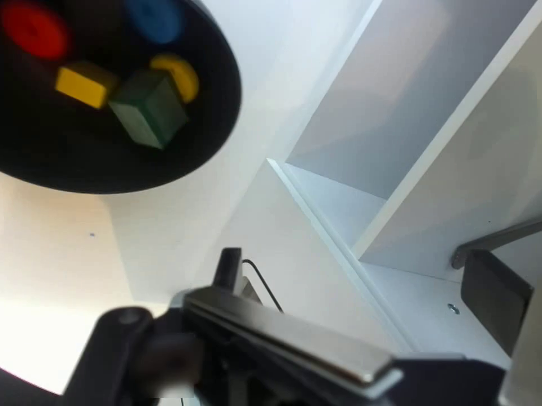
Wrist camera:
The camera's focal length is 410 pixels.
**Question:** Work out whether the shelf located at x=455, y=130 or the bowl located at x=82, y=130 is the more distant one.
**Answer:** Probably the bowl.

**Question:** When you look at this picture and think about how far things are from the camera, which would you say is nearer, the point at x=215, y=212 or the point at x=476, y=37?
**Answer:** It's the point at x=476, y=37.

**Question:** Farther one, the grey utensil located at x=523, y=228 or the point at x=488, y=150?
**Answer:** The grey utensil located at x=523, y=228 is further.

**Question:** Depth estimate for the point at x=540, y=313, please. Report lengths in inches.
**Answer:** The depth is 4.2 inches.

